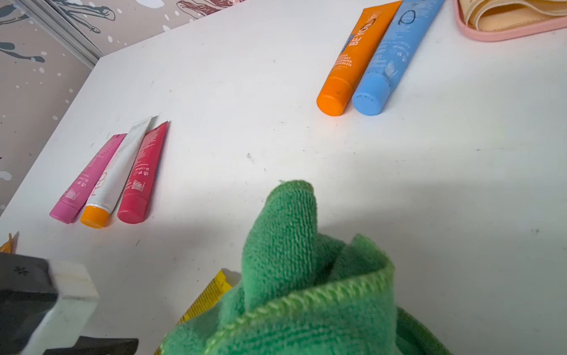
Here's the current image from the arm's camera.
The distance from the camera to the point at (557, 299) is 15.1 centimetres.
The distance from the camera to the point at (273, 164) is 26.1 centimetres.
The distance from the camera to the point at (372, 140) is 22.8 centimetres.
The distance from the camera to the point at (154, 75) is 46.2 centimetres.
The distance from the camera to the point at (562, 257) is 15.6 centimetres.
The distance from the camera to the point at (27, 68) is 60.5 centimetres.
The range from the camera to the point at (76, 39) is 65.8 centimetres.
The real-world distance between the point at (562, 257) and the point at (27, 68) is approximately 89.0 centimetres.
